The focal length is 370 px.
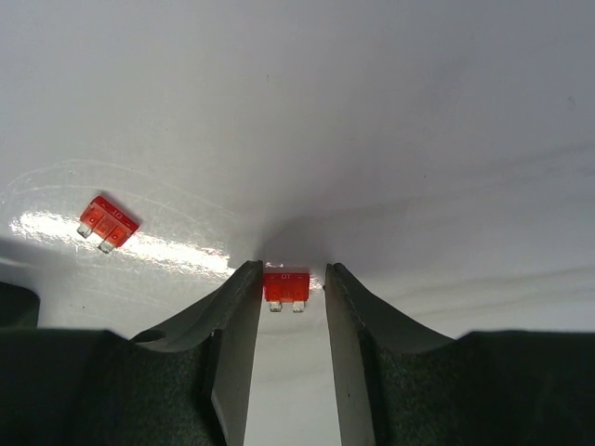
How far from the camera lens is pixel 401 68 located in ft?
0.40

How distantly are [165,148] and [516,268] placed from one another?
14.9cm

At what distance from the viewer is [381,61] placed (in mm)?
121

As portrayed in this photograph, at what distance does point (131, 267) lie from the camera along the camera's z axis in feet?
0.50

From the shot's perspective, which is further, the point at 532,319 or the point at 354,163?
the point at 532,319

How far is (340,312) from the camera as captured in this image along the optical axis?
9.8cm

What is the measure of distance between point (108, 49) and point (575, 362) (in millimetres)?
142

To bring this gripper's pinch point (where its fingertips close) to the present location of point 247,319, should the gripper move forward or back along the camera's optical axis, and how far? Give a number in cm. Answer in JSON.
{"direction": "back", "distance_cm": 4.1}

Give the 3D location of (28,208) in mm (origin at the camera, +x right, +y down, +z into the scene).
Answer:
(-106, -7, 141)

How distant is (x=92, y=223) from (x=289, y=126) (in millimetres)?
85

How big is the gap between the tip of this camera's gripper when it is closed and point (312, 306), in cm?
2.3

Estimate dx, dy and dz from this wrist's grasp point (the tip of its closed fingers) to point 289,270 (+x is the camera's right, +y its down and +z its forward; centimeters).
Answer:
(0.1, 0.1, 0.4)

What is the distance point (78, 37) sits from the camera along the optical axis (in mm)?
118

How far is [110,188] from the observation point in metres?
0.14

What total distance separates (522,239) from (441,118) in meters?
0.06

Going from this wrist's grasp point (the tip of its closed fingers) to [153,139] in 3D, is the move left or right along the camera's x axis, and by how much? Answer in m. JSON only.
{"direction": "left", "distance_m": 0.047}

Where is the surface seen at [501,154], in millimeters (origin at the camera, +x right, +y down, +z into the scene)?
(74, -26, 134)

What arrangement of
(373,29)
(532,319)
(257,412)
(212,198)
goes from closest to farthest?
(373,29) → (212,198) → (532,319) → (257,412)

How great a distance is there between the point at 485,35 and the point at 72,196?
158mm

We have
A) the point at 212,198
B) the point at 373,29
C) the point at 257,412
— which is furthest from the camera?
the point at 257,412

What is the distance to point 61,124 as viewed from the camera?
128 millimetres

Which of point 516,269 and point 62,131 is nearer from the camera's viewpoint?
point 62,131

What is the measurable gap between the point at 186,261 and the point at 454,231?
0.11 metres

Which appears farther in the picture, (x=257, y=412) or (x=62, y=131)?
(x=257, y=412)

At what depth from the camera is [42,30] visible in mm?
117

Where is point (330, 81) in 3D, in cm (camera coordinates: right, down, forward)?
(1.0, -4.9, 12.3)

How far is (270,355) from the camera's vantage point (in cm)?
17.1
